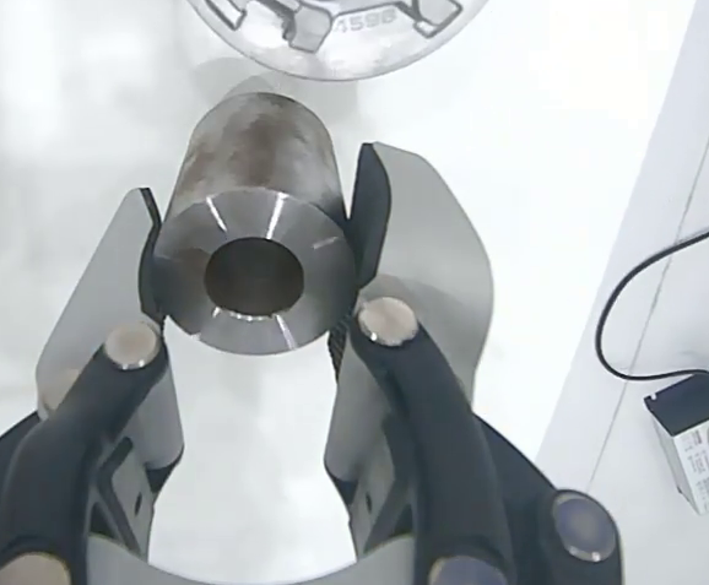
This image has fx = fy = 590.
(1) Say how far the steel cylinder at pixel <248, 172> is from the point at <80, 0>. Measure in cm. Round it. Number only.
Solution: 8
(2) Looking at this photo, what's the depth of the point at <80, 0>, in cm? Round it. Number only.
Solution: 13
(3) Could you estimate how far the steel cylinder at pixel <248, 172> is from the camera, in cm? Round it. Number only.
Solution: 10
(4) How much more distant than the point at <434, 355> is the point at <252, 520>, in cm? Round it. Number only.
Solution: 16
(5) Find how much deeper the point at <643, 521> is than the point at <4, 489> in this image. Measure in cm. Round it. Number only.
Solution: 115
